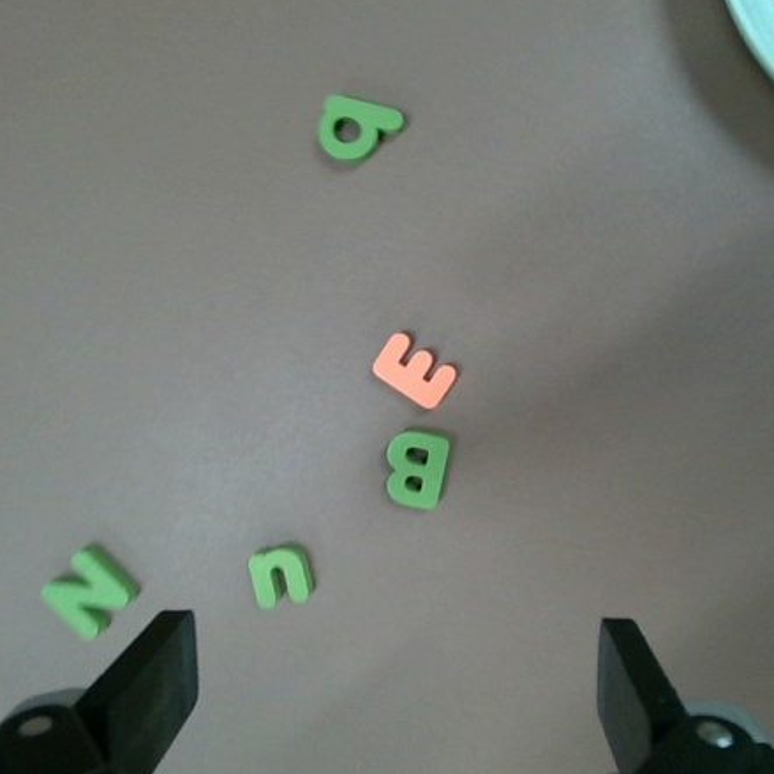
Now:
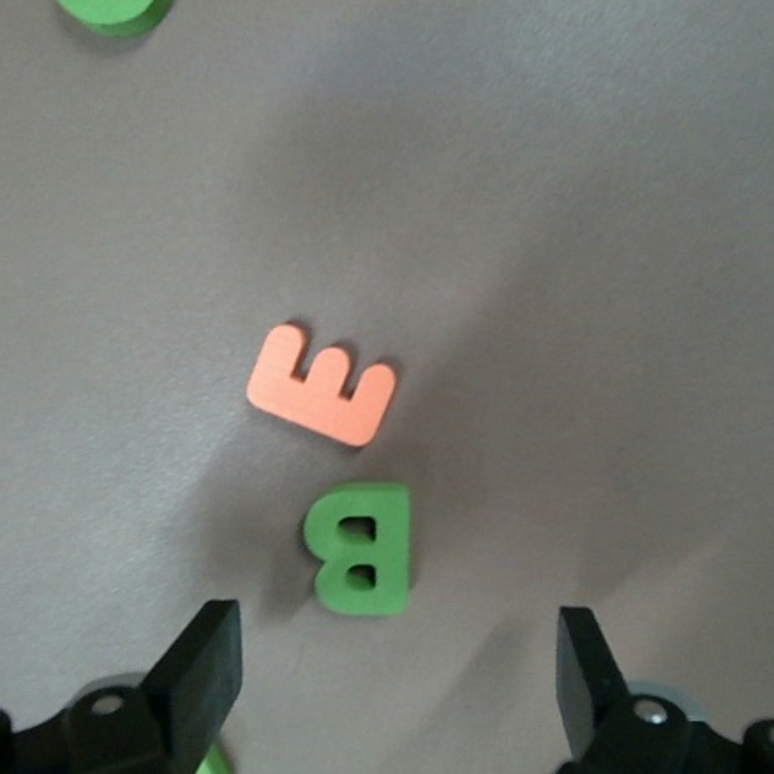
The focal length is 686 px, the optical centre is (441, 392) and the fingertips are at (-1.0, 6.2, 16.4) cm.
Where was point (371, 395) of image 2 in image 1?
[440, 382]
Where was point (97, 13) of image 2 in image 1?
[339, 152]
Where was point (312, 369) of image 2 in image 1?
[411, 360]
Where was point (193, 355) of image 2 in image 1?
[345, 341]
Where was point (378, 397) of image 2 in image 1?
[443, 383]
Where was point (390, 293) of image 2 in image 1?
[464, 325]
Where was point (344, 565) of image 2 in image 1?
[405, 475]
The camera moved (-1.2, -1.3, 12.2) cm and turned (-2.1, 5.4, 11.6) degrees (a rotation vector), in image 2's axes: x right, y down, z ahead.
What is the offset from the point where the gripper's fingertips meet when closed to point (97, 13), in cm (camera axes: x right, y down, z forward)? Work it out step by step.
Match in image 1: (339, 152)
Lens distortion: small
With the camera's turn undone = (339, 152) rotated by (2.1, -5.4, -11.6) degrees = (219, 151)
Shift in y = 151 - 13 = 138 px
Pixels from centre = 151 - 392 = -241 px
Depth = (focal length * move down - pixels from centre * move ahead) / shift = (686 * (-1.3) - (-241) * 12.2) / 138 = (-891.8 - (-2940.2)) / 138 = 2048.4 / 138 = 14.8 cm
Right of the camera = (x - centre x) * depth / focal length = (97 - 441) * 14.8 / 686 = -7.4 cm
Down from the camera = (y - centre y) * depth / focal length = (13 - 392) * 14.8 / 686 = -8.2 cm
Offset = (right, down, depth) - fingertips = (-7.4, -8.2, 14.8) - (-1.0, 6.2, 16.4) = (-6.4, -14.4, -1.6) cm
If I closed now, would that point be between the fingertips? no
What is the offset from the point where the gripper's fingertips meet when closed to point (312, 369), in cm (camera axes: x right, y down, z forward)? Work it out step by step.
Match in image 1: (411, 360)
Lens distortion: small
With the camera's turn undone = (411, 360) rotated by (2.1, -5.4, -11.6) degrees = (338, 348)
Shift in x = 338 - 312 = 26 px
Pixels from centre = 338 - 441 = -103 px
Depth = (focal length * move right - pixels from centre * move ahead) / shift = (686 * (-1.2) - (-103) * 12.2) / 26 = (-823.2 - (-1256.6)) / 26 = 433.4 / 26 = 16.7 cm
Right of the camera = (x - centre x) * depth / focal length = (312 - 441) * 16.7 / 686 = -3.1 cm
Down from the camera = (y - centre y) * depth / focal length = (369 - 392) * 16.7 / 686 = -0.6 cm
Offset = (right, down, depth) - fingertips = (-3.1, -0.6, 16.7) - (-1.0, 6.2, 16.4) = (-2.1, -6.8, 0.3) cm
If I closed now, would that point be between the fingertips? no
